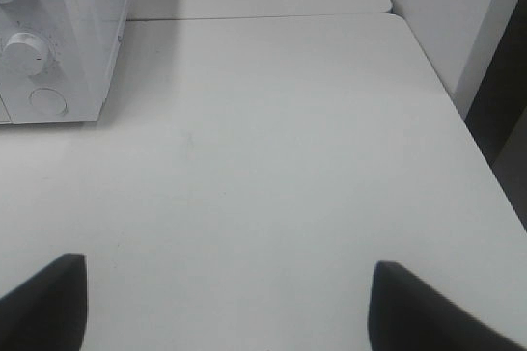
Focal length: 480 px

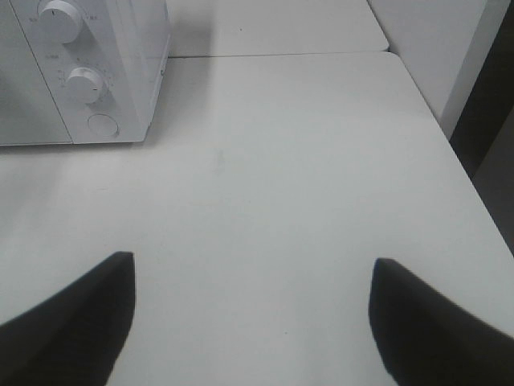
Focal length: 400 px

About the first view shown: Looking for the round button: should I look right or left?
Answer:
left
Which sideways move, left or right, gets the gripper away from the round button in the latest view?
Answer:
right
